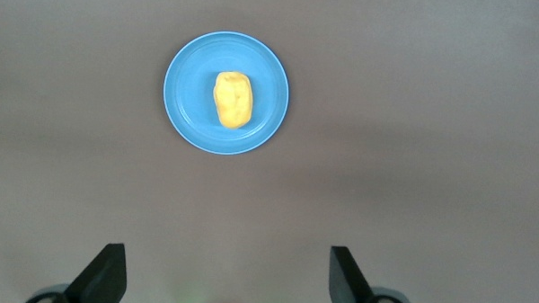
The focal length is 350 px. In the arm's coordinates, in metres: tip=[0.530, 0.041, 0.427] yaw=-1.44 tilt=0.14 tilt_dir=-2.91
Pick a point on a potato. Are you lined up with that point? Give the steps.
Potato: pixel (232, 90)
Where the gripper would land: (240, 103)
Error right in the picture ≈ -0.013 m
Error up in the picture ≈ 0.020 m
Picture right, in the arm's axes = (cos(yaw), sin(yaw)) = (cos(-1.44), sin(-1.44)) = (0.130, -0.991)
Picture up, in the arm's axes = (-sin(yaw), cos(yaw)) = (0.991, 0.130)
Move = error right * picture right + error up * picture up = -0.013 * (0.130, -0.991) + 0.020 * (0.991, 0.130) = (0.018, 0.015) m
Target = tip + move = (0.530, 0.041) + (0.018, 0.015) = (0.548, 0.056) m
Distance to move = sqrt(0.018^2 + 0.015^2) = 0.023 m
Lined up (within 0.02 m)? 0.023 >= 0.02, so no
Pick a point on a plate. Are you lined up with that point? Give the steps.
Plate: pixel (220, 51)
Where the gripper would land: (240, 103)
Error right in the picture ≈ -0.031 m
Error up in the picture ≈ 0.077 m
Picture right, in the arm's axes = (cos(yaw), sin(yaw)) = (cos(-1.44), sin(-1.44)) = (0.130, -0.991)
Picture up, in the arm's axes = (-sin(yaw), cos(yaw)) = (0.991, 0.130)
Move = error right * picture right + error up * picture up = -0.031 * (0.130, -0.991) + 0.077 * (0.991, 0.130) = (0.072, 0.041) m
Target = tip + move = (0.530, 0.041) + (0.072, 0.041) = (0.602, 0.082) m
Distance to move = sqrt(0.072^2 + 0.041^2) = 0.083 m
Lined up (within 0.02 m)? 0.083 >= 0.02, so no
